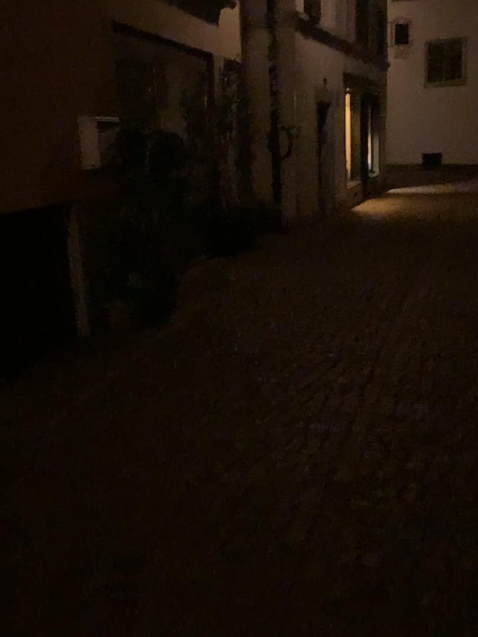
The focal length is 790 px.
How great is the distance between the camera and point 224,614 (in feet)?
8.08

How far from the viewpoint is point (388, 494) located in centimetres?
322

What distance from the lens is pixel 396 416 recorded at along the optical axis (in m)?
4.08

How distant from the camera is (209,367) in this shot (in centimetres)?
500

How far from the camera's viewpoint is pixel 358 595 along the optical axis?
2526 mm

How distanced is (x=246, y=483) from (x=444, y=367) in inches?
76.4

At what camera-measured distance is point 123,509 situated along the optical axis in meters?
3.16

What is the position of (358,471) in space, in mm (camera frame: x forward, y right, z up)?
(3440, 521, -668)

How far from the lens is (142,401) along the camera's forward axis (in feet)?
14.5

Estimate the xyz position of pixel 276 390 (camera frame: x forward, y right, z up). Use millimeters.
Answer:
(4552, 216, -410)

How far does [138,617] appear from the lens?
8.04 ft

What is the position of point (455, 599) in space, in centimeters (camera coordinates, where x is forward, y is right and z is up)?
(247, 68, -88)

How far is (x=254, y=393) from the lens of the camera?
4.50 meters
